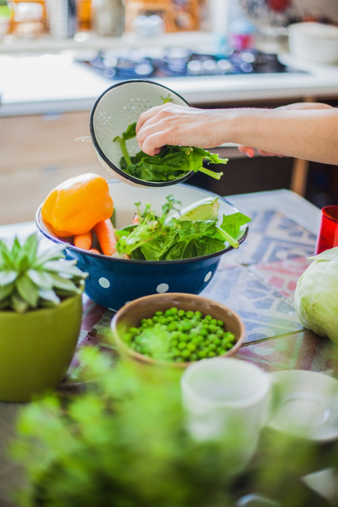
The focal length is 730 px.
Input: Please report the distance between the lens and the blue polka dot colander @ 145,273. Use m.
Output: 0.858 meters.
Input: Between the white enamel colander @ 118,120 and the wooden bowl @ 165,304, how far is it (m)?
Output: 0.377 meters.
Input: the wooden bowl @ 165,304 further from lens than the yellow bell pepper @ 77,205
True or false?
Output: False.
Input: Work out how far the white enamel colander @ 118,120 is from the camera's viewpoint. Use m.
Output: 1.071 meters.
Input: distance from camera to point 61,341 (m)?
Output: 0.748 meters.
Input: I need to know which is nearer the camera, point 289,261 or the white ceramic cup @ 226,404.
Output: The white ceramic cup @ 226,404.
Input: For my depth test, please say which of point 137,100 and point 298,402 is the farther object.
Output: Point 137,100.
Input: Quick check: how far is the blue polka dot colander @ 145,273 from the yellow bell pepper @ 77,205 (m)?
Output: 0.143 meters.
